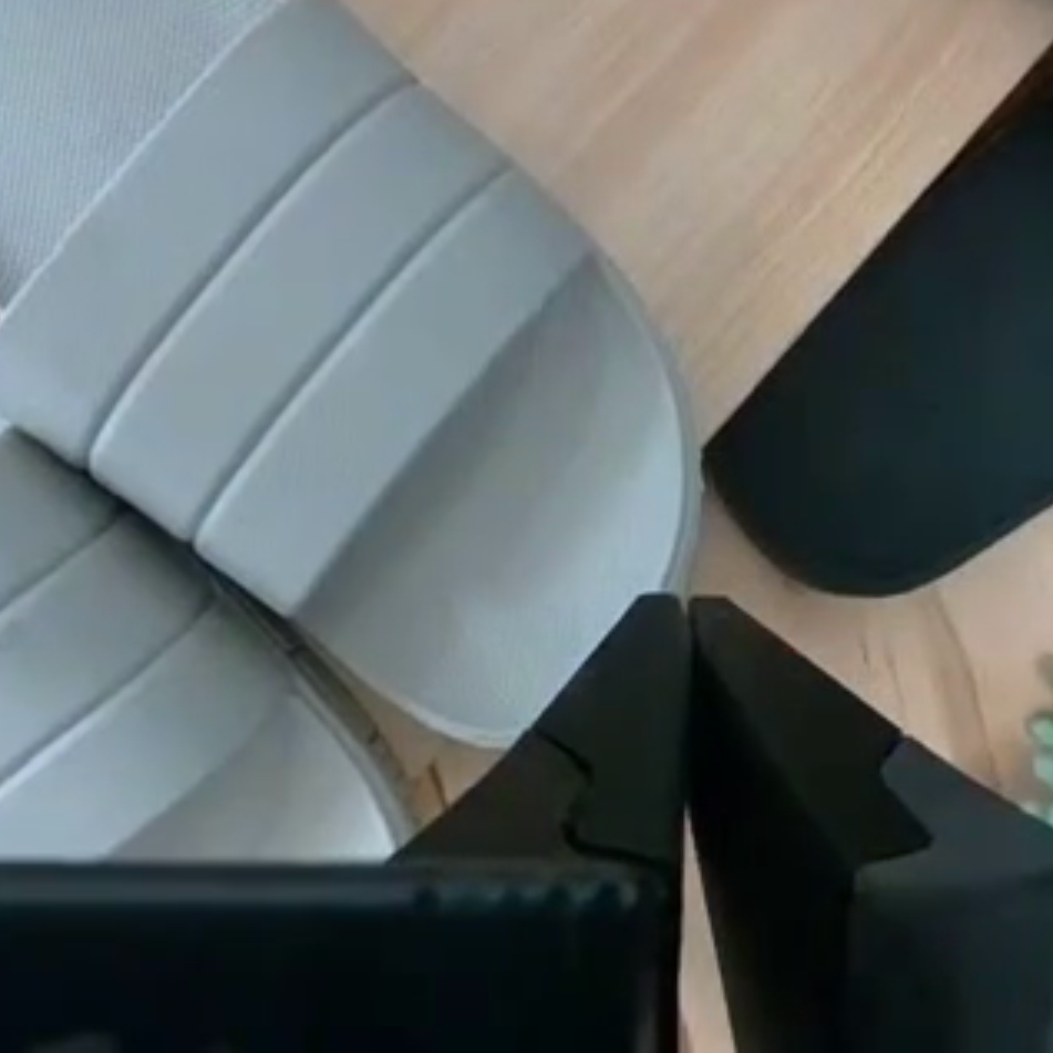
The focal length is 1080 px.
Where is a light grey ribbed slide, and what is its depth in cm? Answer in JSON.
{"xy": [323, 343], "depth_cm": 19.5}
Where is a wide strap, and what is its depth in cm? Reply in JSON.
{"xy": [287, 290], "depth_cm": 19.3}
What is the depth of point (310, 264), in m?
0.194
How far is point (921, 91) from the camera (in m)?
0.260
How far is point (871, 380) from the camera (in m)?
0.271
